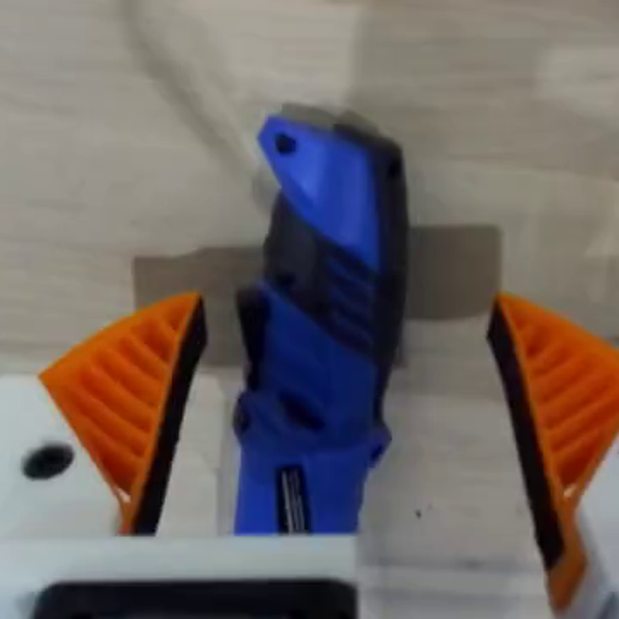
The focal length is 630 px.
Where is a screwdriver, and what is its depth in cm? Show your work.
Pixel: (324, 344)
Edges: (241, 322), (399, 339)
Size in pixels = √((399 − 241)² + (339 − 322)²) = 159 px
Actual size ≈ 5.4 cm
Distance = focal length × actual size ÷ size in pixels = 630 × 5.4 ÷ 159 = 21.4 cm
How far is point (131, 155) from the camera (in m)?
0.22
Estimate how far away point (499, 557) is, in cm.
28.4
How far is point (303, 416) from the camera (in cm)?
21.5
